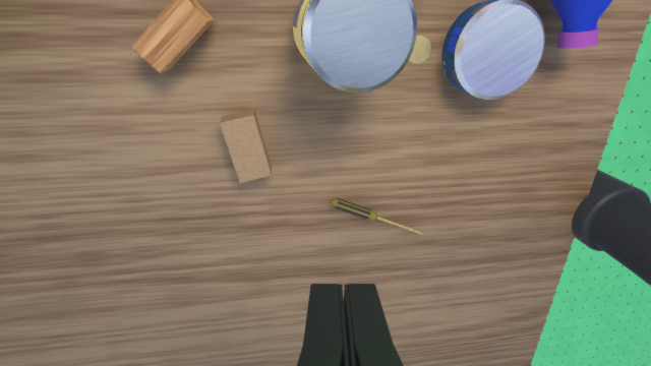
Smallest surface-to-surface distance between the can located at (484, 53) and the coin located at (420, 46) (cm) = 1
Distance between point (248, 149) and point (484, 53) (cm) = 23
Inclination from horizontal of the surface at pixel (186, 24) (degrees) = 0
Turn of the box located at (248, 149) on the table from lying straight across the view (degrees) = 79
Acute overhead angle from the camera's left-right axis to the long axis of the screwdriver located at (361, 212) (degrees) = 25
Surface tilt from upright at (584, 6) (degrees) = 45
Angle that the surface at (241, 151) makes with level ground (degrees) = 0
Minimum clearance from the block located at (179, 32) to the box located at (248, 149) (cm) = 6
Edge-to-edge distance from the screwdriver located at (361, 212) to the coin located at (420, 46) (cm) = 16
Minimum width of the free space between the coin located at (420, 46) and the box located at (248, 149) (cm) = 15
